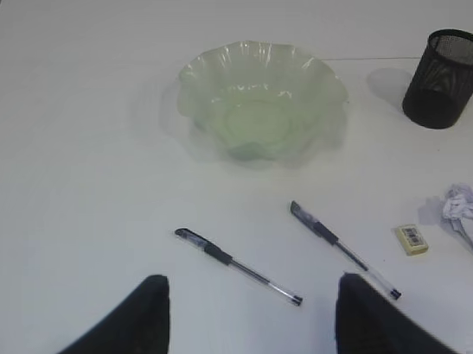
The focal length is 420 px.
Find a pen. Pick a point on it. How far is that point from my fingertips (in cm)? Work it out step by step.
Where the fingertips would meet: at (253, 305), depth ≈ 12.0 cm
Pen: at (307, 219), depth ≈ 47.5 cm
Forward = object depth − fingertip depth = 47.5 − 12.0 = 35.5 cm
Right of the fingertips ≈ 6.7 cm
Down from the fingertips ≈ -0.2 cm
Total distance = √(forward² + right² + down²) = √(35.5² + 6.7² + (-0.2)²) = 36.1 cm
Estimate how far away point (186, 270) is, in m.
0.433
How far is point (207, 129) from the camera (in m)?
0.548
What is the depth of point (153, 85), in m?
0.612
